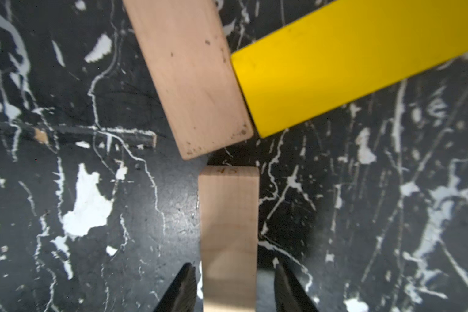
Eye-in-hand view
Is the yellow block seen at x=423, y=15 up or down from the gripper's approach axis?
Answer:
Up.
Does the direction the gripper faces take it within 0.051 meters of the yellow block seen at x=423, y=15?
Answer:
No.
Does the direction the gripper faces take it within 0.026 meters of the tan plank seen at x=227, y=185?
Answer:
No.
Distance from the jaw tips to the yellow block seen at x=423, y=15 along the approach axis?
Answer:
0.011 meters.
